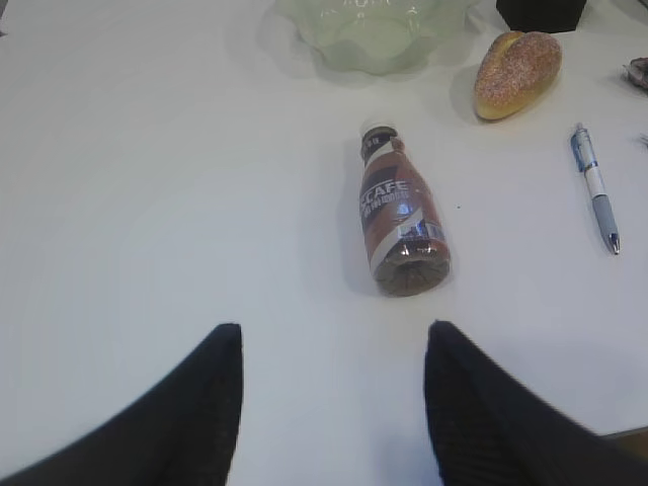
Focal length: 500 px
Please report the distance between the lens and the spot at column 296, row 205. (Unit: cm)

43.7

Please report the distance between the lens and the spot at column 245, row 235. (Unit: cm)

41.9

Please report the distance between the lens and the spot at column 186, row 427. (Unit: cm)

7.6

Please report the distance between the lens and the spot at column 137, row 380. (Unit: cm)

34.7

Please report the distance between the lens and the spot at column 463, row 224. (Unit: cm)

41.6

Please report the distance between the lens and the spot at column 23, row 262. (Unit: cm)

41.2

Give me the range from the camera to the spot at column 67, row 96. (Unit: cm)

54.5

